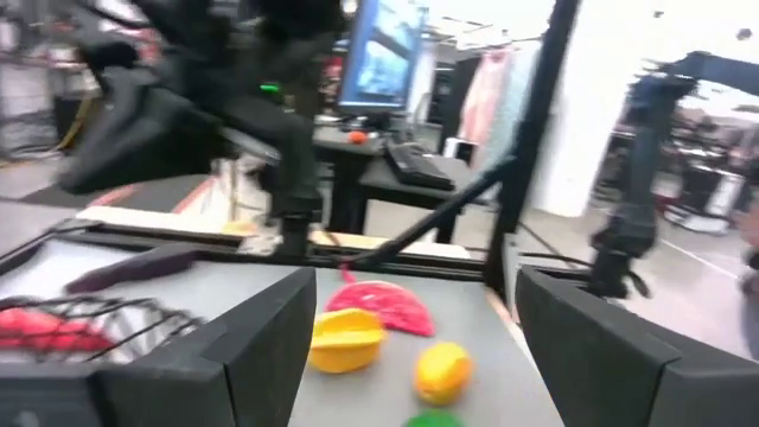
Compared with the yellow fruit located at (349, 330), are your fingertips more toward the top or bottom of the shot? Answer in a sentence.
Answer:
The fingertips are nearer the top of the shot than the yellow fruit located at (349, 330).
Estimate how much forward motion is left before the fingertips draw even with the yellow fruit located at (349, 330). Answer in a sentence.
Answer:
Measured along the approach axis, the fingertips are short of the yellow fruit located at (349, 330) by 10.8 inches.
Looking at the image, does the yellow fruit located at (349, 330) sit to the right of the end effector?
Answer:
no
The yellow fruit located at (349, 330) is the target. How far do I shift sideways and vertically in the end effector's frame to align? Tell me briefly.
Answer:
Shift 2.0 inches left and 8.6 inches down.
